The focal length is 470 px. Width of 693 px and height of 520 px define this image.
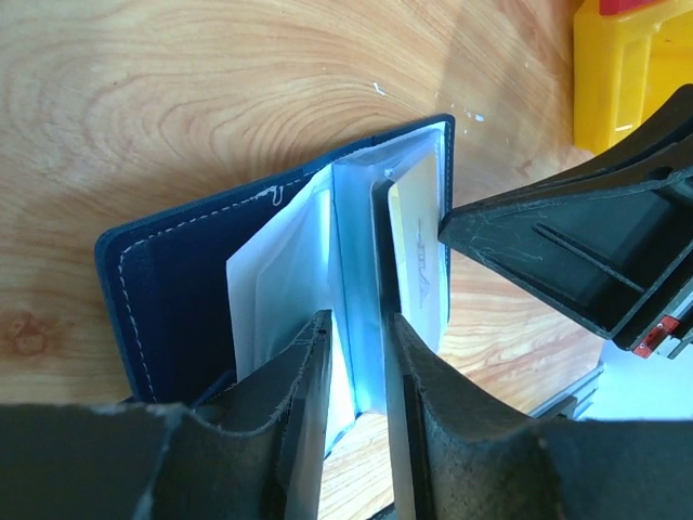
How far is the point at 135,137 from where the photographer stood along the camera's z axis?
0.348 feet

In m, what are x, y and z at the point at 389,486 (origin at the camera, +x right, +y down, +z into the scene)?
(0.024, 0.124, 0.252)

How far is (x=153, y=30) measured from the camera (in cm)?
10.3

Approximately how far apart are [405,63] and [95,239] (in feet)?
0.40

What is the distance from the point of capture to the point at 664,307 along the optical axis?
0.17 metres

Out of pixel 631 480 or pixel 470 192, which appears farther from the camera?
pixel 470 192

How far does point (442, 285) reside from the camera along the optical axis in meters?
0.20

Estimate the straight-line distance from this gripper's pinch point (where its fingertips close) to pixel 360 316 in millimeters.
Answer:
4

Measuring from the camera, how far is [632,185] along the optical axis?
0.540 feet

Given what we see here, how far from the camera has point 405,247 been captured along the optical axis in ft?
0.49

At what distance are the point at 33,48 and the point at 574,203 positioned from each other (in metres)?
0.17

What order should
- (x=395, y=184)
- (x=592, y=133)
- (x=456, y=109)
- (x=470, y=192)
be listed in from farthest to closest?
(x=592, y=133) → (x=470, y=192) → (x=456, y=109) → (x=395, y=184)

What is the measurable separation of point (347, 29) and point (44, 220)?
0.10m

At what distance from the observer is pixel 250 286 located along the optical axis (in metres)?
0.12

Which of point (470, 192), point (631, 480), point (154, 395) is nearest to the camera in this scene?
point (631, 480)

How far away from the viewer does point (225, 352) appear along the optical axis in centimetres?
13.1

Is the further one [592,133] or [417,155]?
[592,133]

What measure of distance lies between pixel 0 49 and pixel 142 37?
27 millimetres

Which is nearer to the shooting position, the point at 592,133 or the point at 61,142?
the point at 61,142

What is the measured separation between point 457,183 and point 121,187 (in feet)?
0.51

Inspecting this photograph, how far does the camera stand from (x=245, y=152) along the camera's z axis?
0.423ft

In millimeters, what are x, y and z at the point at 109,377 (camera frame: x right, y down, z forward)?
(-58, 29, 116)

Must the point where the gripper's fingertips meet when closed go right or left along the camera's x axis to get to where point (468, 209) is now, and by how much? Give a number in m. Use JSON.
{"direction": "right", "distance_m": 0.044}

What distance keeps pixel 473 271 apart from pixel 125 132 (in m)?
0.20

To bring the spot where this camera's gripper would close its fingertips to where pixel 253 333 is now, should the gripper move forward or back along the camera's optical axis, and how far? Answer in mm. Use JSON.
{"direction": "back", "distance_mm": 30}

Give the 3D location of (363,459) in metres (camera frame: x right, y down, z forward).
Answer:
(0.008, 0.096, 0.223)

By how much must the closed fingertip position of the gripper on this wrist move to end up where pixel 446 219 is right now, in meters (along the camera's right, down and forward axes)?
(0.036, -0.035, 0.038)
